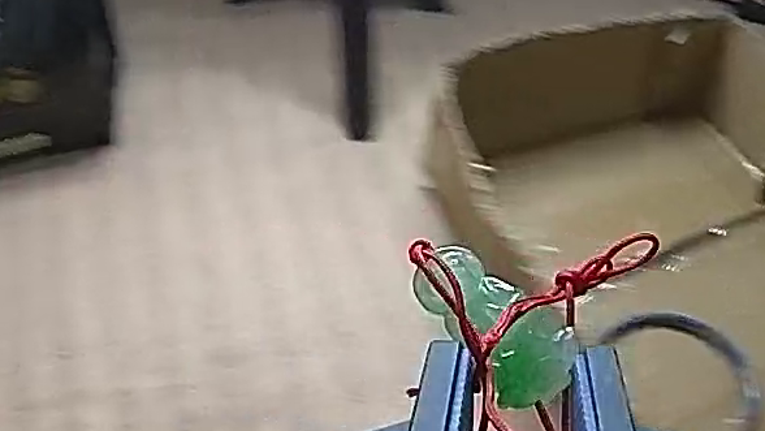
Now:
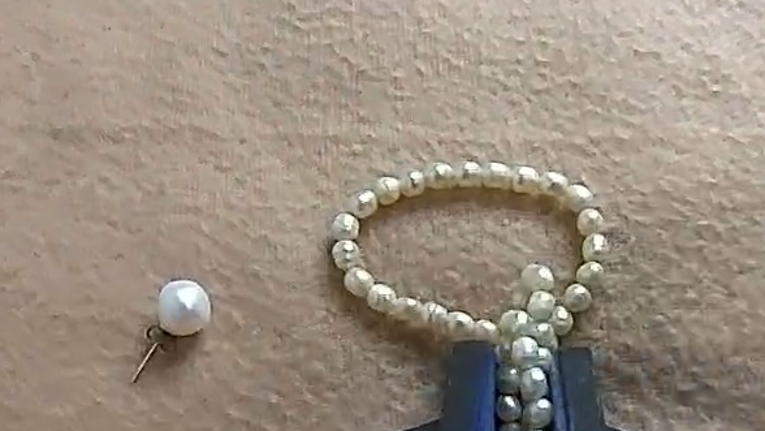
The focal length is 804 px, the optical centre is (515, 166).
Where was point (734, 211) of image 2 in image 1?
out of view
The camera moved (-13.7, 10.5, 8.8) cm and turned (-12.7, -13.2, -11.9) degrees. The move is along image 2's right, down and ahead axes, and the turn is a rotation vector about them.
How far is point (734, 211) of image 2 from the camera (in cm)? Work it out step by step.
In image 1: out of view, so can't triangulate
Depth by eye ≈ 14.1 cm
